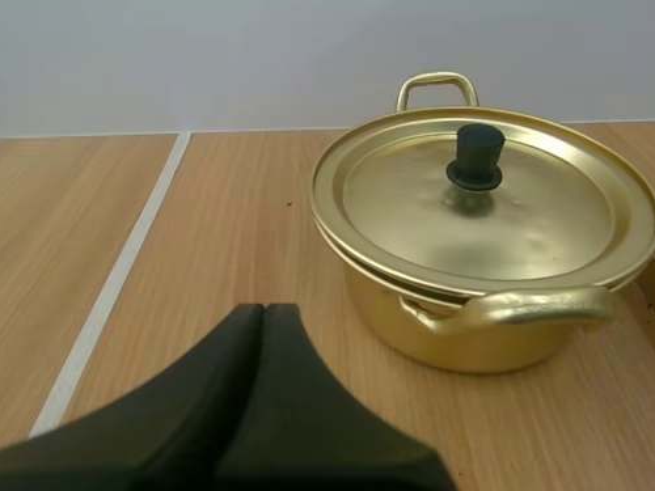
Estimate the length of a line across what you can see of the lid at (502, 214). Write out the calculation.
Physical size ≈ 16.7 cm
Opposite edges: (343, 137), (630, 276)
Apparent size = √((630 - 343)² + (276 - 137)²) = 319 px
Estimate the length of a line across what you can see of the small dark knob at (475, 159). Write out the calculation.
Physical size ≈ 3.3 cm
Opposite edges: (473, 190), (478, 124)
Apparent size = √((478 - 473)² + (190 - 124)²) = 66 px
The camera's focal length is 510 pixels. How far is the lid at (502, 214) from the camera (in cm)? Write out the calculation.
Distance = focal length · physical size / apparent size = 510 · 16.7 / 319 = 26.7 cm
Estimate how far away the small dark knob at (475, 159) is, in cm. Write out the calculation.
Distance = focal length · physical size / apparent size = 510 · 3.3 / 66 = 25.5 cm
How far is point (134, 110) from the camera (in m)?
0.467
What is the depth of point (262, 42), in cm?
42.7
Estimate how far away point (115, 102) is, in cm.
46.3
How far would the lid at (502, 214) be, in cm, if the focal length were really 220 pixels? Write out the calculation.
Distance = focal length · physical size / apparent size = 220 · 16.7 / 319 = 11.5 cm
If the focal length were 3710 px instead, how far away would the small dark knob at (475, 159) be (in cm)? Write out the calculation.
Distance = focal length · physical size / apparent size = 3710 · 3.3 / 66 = 185.5 cm
